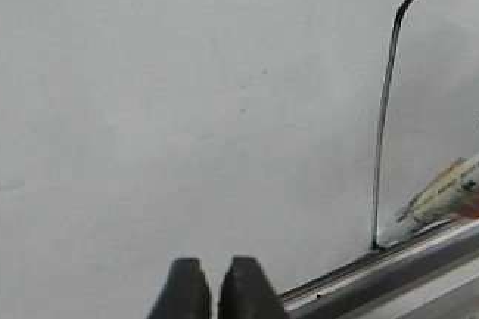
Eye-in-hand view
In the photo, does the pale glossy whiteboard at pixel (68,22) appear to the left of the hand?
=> Yes.
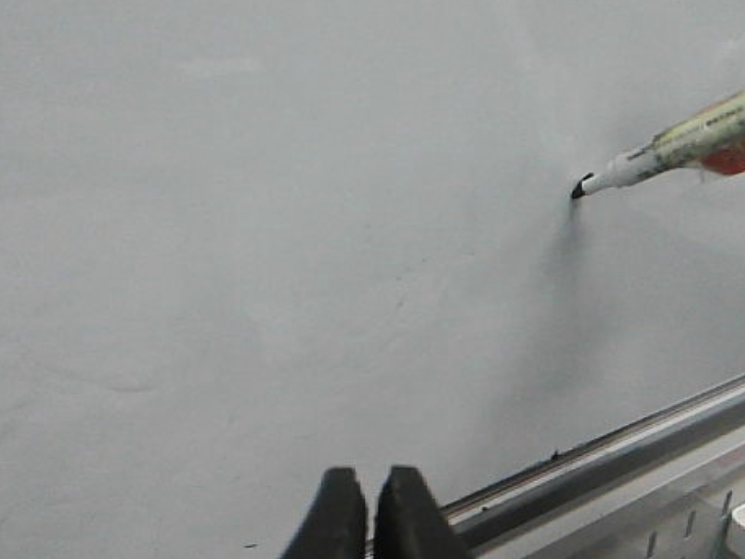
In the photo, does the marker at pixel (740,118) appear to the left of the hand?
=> No.
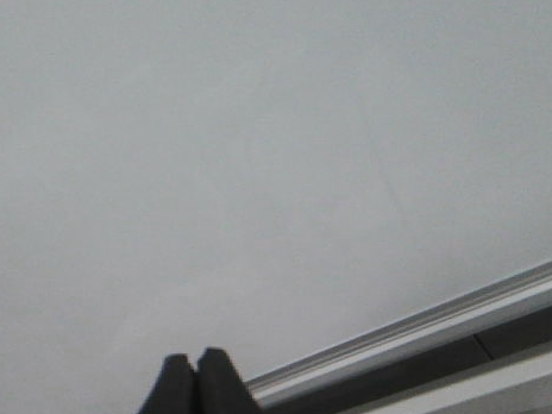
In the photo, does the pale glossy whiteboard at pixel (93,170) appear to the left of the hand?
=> Yes.
